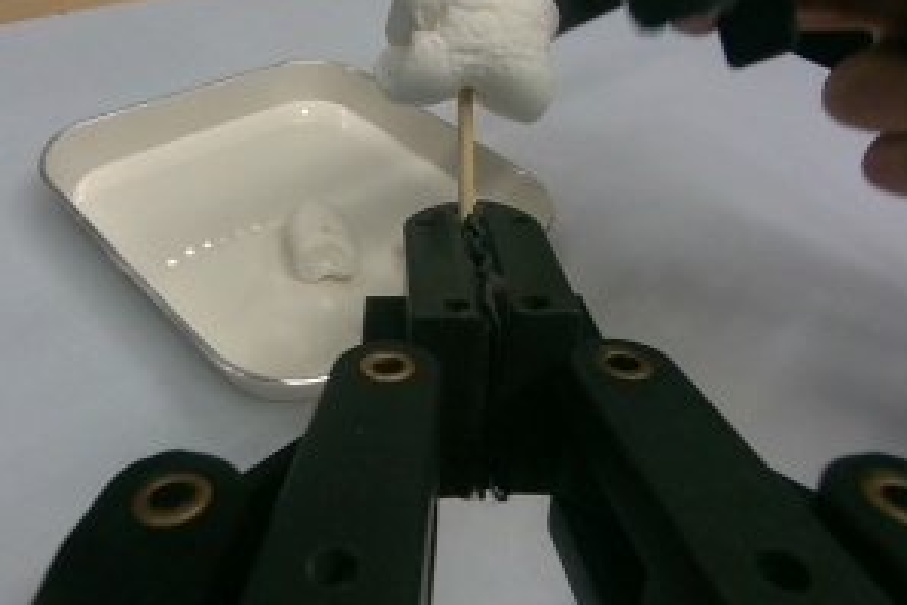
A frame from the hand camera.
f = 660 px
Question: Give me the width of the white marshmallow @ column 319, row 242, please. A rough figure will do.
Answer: 24 mm

